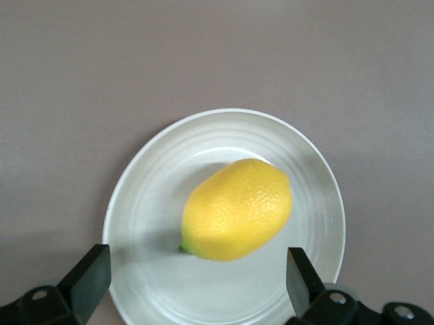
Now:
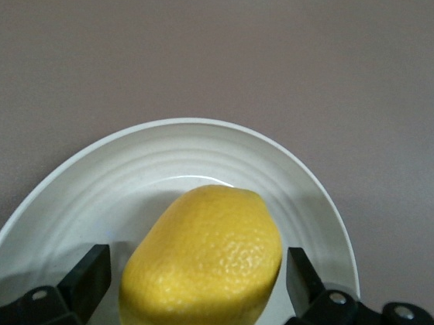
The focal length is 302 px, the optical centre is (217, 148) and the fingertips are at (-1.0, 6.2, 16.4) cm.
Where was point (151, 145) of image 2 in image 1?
[196, 129]
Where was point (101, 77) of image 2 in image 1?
[155, 80]
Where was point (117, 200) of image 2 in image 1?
[175, 167]
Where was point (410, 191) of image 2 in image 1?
[394, 149]
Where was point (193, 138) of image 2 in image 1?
[224, 122]
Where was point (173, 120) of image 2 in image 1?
[211, 111]
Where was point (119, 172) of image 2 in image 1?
[176, 148]
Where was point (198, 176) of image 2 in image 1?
[228, 148]
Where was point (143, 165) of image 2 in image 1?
[191, 142]
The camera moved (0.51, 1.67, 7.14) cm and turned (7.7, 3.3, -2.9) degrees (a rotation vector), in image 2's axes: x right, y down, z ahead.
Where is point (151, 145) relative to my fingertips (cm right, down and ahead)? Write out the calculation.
Match in image 1: (196, 129)
Lens distortion: small
With the camera's turn undone = (196, 129) rotated by (-7.7, -3.3, 2.9) degrees = (178, 168)
Parallax in x = 178 - 151 = 27 px
Pixels from centre = 178 - 217 = -39 px
Depth = (focal length * move right - pixels from centre * move ahead) / parallax = (302 * 0.51 - (-39) * 7.14) / 27 = (154.02 - (-278.46)) / 27 = 432.48 / 27 = 16.0 cm
Right of the camera = (x - centre x) * depth / focal length = (151 - 217) * 16.0 / 302 = -3.5 cm
Down from the camera = (y - centre y) * depth / focal length = (145 - 148) * 16.0 / 302 = -0.2 cm
From the fingertips = (right, down, depth) - fingertips = (-3.5, -0.2, 16.0) - (-1.0, 6.2, 16.4) = (-2.5, -6.4, -0.4) cm
If I closed now, would that point be between the fingertips? no
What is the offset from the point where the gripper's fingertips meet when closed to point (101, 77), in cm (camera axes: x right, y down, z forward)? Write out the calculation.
Match in image 1: (155, 80)
Lens distortion: small
With the camera's turn undone = (155, 80) rotated by (-7.7, -3.3, 2.9) degrees = (141, 118)
Parallax in y = 118 - 77 = 41 px
Pixels from centre = 118 - 148 = -30 px
Depth = (focal length * move down - pixels from centre * move ahead) / parallax = (302 * 1.67 - (-30) * 7.14) / 41 = (504.34 - (-214.2)) / 41 = 718.54 / 41 = 17.5 cm
Right of the camera = (x - centre x) * depth / focal length = (101 - 217) * 17.5 / 302 = -6.7 cm
Down from the camera = (y - centre y) * depth / focal length = (77 - 148) * 17.5 / 302 = -4.1 cm
From the fingertips = (right, down, depth) - fingertips = (-6.7, -4.1, 17.5) - (-1.0, 6.2, 16.4) = (-5.7, -10.3, 1.1) cm
If I closed now, would that point be between the fingertips? no
